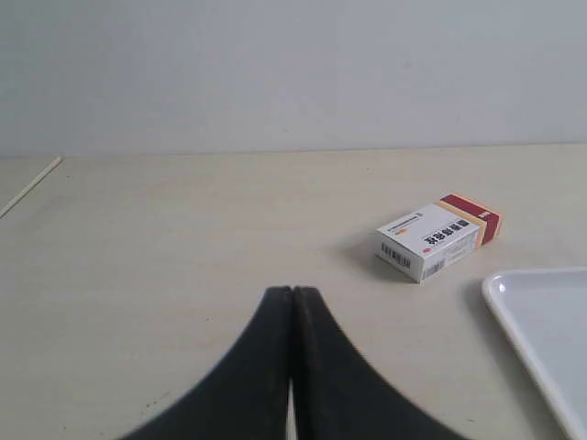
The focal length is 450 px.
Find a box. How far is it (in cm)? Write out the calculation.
Pixel: (439, 240)
Edge pixels: (421, 207), (454, 261)
Size in the image = √((454 - 421)² + (261 - 207)²) = 63 px
Real size ≈ 6.4 cm
Distance = focal length × real size / size in the image = 450 × 6.4 / 63 = 45.7 cm
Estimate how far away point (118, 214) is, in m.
0.551
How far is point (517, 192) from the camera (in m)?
0.556
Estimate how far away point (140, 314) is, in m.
0.398
